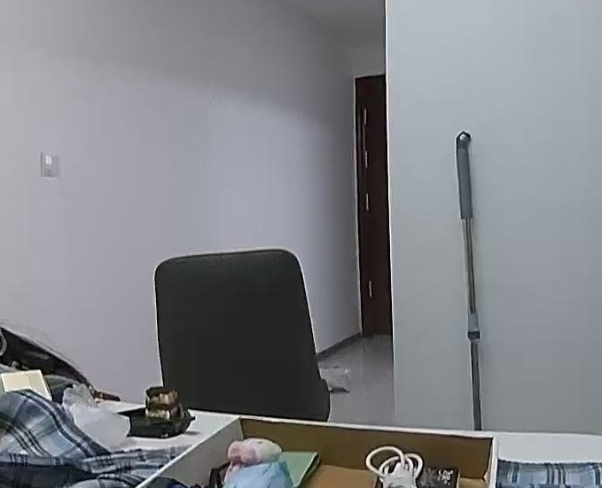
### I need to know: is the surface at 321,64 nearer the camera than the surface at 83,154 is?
no

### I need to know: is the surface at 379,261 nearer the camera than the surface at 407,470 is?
no

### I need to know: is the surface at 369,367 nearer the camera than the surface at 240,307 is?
no

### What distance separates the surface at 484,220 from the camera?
around 1.42 m

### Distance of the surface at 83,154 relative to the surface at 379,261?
around 2.78 m

